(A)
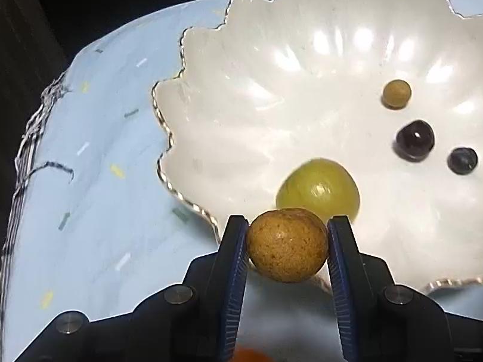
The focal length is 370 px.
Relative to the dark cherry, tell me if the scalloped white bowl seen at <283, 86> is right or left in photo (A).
Left.
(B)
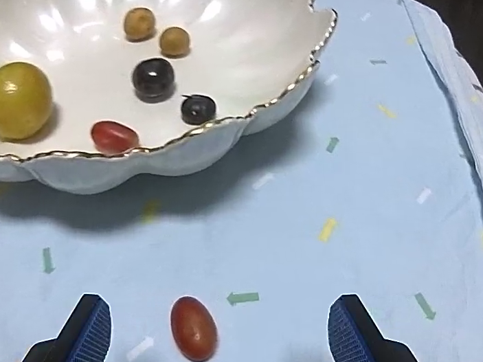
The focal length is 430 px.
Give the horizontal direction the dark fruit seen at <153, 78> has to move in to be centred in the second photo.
Right.
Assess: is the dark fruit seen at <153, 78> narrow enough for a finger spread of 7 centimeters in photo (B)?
Yes.
